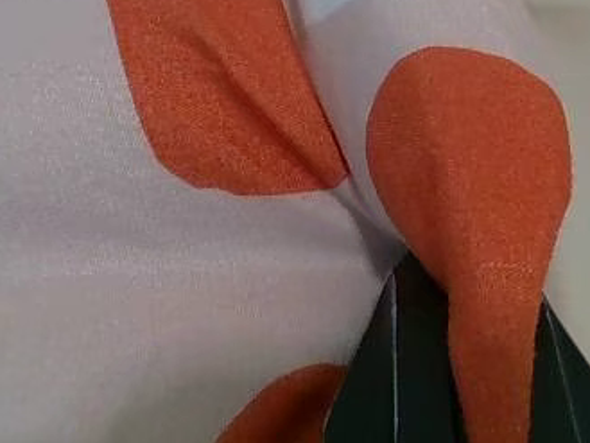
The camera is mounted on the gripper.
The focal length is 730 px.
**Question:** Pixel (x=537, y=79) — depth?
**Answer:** 8.5 cm.

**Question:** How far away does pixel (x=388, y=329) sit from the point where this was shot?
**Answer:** 7.4 cm.

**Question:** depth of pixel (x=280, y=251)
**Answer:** 9.9 cm.

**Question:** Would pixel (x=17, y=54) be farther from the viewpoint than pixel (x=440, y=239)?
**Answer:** Yep.

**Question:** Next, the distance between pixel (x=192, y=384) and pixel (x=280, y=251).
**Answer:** 2.0 cm.

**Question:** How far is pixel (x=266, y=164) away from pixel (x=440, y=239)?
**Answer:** 3.4 cm.

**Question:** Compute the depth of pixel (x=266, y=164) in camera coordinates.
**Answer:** 10.2 cm.

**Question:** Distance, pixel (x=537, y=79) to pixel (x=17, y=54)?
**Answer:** 6.8 cm.

